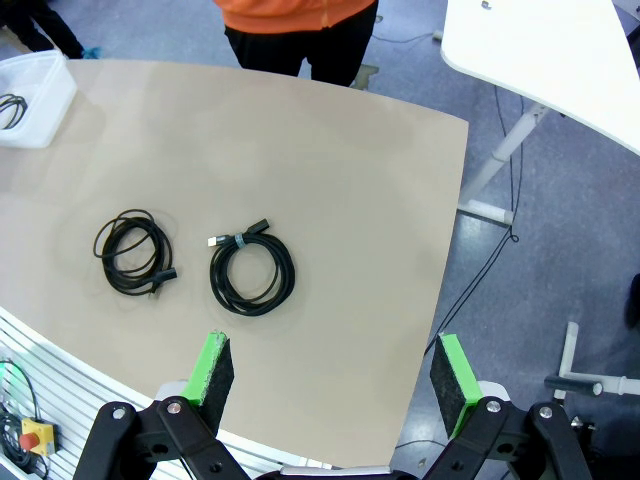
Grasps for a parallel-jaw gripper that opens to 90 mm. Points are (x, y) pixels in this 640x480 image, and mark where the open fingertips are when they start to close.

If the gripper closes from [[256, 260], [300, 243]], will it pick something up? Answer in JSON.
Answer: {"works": true}

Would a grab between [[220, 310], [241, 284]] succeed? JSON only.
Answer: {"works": true}

